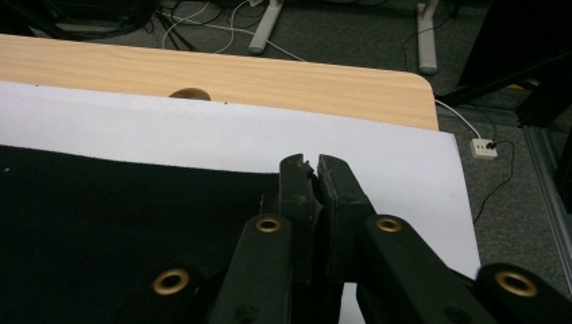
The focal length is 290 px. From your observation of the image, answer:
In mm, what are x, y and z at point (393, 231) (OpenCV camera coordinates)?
(25, 16, 69)

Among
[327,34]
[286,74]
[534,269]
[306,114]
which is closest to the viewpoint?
[306,114]

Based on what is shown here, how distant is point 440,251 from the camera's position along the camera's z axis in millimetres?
191

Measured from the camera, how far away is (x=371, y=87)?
1.009ft

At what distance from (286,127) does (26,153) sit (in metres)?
0.22

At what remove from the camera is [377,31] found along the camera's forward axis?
1.40 meters

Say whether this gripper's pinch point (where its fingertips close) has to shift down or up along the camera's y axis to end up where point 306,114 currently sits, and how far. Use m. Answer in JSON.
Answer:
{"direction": "up", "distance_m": 0.048}

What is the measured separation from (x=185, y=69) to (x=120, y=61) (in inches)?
3.28

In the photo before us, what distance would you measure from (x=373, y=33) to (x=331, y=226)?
151.3 cm

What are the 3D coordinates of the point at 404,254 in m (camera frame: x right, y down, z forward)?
(0.025, 0.019, 0.061)

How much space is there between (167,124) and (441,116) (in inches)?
43.08

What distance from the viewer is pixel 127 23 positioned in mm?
1433

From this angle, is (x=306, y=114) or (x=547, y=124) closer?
(x=306, y=114)

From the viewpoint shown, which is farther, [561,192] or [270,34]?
[270,34]

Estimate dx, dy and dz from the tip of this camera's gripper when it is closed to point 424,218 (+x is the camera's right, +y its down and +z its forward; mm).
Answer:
(88, 33, 91)

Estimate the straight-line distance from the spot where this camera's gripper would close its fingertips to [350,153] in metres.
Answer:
0.13

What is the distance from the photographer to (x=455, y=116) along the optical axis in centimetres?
109.2

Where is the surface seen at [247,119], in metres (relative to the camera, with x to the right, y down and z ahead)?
(-0.033, -0.037, 0.255)

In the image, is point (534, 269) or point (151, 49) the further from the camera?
point (534, 269)

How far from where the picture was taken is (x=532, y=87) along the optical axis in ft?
3.59

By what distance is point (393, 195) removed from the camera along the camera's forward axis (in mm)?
214

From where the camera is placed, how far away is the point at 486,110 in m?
1.10

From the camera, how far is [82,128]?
0.26 m

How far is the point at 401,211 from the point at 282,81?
0.18m

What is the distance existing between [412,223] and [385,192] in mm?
28

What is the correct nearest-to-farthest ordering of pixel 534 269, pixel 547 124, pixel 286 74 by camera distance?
pixel 286 74 → pixel 534 269 → pixel 547 124

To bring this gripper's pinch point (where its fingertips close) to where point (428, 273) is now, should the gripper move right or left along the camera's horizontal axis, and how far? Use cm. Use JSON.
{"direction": "right", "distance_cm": 1.8}
